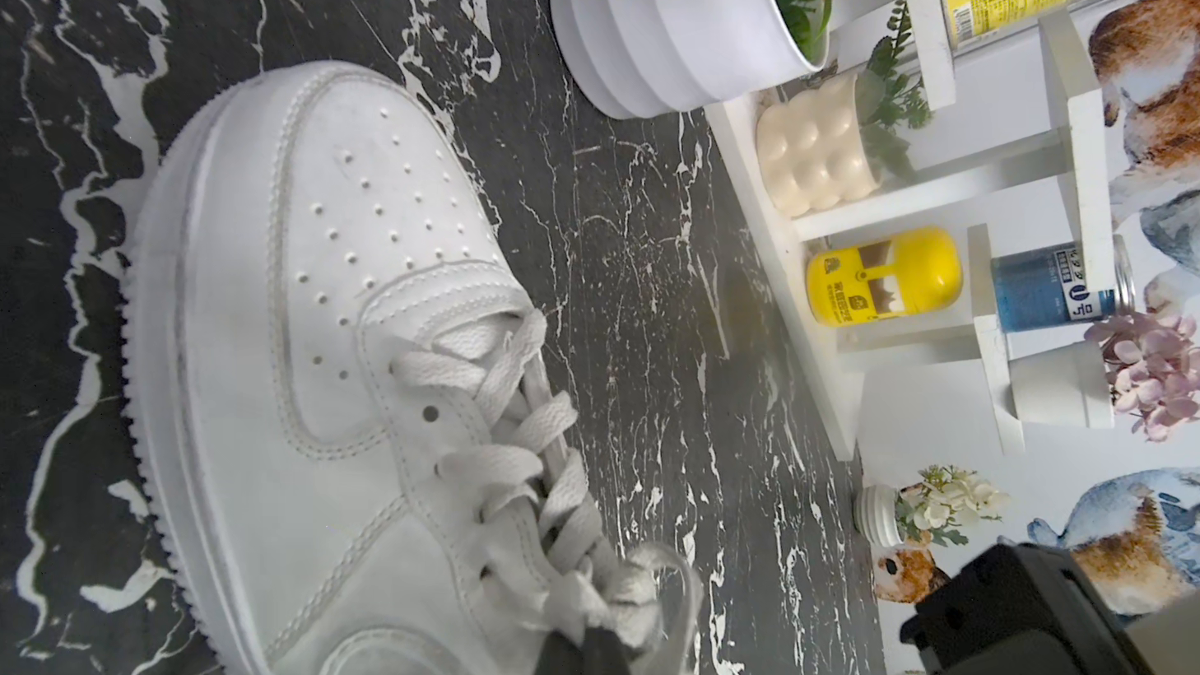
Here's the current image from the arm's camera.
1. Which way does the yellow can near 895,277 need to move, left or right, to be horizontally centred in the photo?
left
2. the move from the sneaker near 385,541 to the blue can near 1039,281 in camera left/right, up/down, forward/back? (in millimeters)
419 right, 93 up, 323 forward
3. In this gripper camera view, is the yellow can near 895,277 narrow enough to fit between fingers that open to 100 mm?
yes
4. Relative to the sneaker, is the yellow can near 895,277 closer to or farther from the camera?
farther
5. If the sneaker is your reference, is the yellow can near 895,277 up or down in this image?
up
